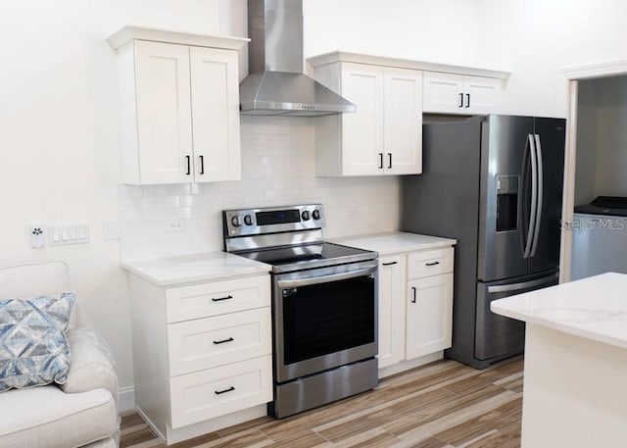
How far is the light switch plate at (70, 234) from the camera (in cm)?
320.1
